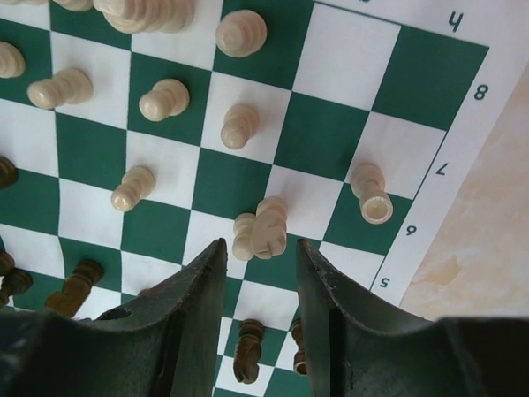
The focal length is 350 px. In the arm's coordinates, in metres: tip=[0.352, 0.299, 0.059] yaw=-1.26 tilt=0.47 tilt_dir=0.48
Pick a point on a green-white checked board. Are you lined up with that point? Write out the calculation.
Green-white checked board: pixel (392, 76)
Where the gripper would land: (263, 236)
Error right in the picture ≈ 0.054 m
Error up in the picture ≈ 0.068 m
Picture right, in the arm's axes = (cos(yaw), sin(yaw)) = (cos(-1.26), sin(-1.26)) = (0.306, -0.952)
Picture up, in the arm's axes = (-sin(yaw), cos(yaw)) = (0.952, 0.306)
Move = error right × picture right + error up × picture up = 0.054 × (0.306, -0.952) + 0.068 × (0.952, 0.306) = (0.081, -0.031) m
Goal = tip + move = (0.352, 0.299) + (0.081, -0.031) = (0.433, 0.268) m
Distance to move = √(0.081² + (-0.031)²) = 0.087 m
Lined up (within 0.02 m)? 0.087 ≥ 0.02, so no
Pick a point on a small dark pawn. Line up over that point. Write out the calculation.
Small dark pawn: pixel (2, 171)
Where the gripper would land: (263, 236)
Error right in the picture ≈ -0.139 m
Error up in the picture ≈ 0.017 m
Picture right, in the arm's axes = (cos(yaw), sin(yaw)) = (cos(-1.26), sin(-1.26)) = (0.306, -0.952)
Picture up, in the arm's axes = (-sin(yaw), cos(yaw)) = (0.952, 0.306)
Move = error right × picture right + error up × picture up = -0.139 × (0.306, -0.952) + 0.017 × (0.952, 0.306) = (-0.026, 0.138) m
Goal = tip + move = (0.352, 0.299) + (-0.026, 0.138) = (0.326, 0.437) m
Distance to move = √((-0.026)² + 0.138²) = 0.140 m
Lined up before the move (within 0.02 m)? 0.140 ≥ 0.02, so no
